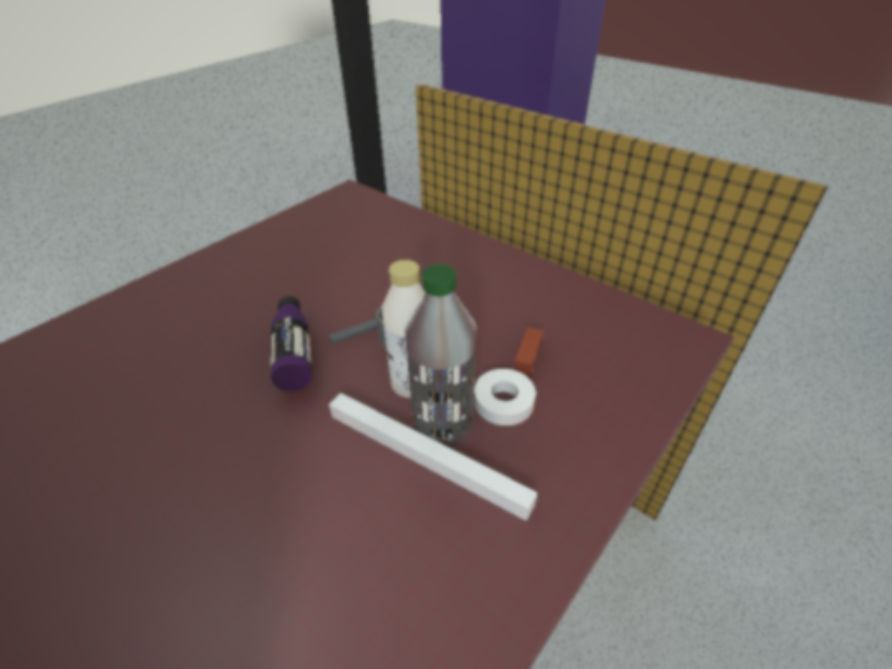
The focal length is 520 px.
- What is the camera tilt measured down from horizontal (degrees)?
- around 42°
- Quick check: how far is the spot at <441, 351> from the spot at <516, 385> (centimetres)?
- around 17 centimeters
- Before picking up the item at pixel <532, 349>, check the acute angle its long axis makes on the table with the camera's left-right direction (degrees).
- around 70°
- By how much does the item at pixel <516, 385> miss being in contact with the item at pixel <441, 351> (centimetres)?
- around 1 centimeter
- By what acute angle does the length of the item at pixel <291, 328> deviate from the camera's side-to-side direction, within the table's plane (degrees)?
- around 76°
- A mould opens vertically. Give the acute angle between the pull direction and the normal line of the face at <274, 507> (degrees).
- around 0°
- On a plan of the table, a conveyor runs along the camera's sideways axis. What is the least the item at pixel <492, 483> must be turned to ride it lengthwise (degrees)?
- around 32°
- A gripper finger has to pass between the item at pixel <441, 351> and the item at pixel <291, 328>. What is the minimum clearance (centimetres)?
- around 13 centimeters
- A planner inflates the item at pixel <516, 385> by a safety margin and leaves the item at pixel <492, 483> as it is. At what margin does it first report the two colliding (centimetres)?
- around 7 centimeters
